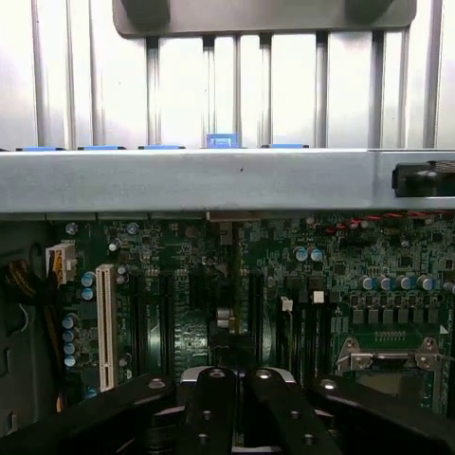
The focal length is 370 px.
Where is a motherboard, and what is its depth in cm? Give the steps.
Position in the image: (348, 294)
Edge pixels: (63, 312), (452, 312)
Apparent size = 452 − 63 = 389 px
True size ≈ 27.2 cm
Distance from the camera = focal length × true size / apparent size = 370 × 27.2 / 389 = 25.9 cm
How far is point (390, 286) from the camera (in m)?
0.256
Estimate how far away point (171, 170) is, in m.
0.102
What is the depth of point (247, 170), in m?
0.102
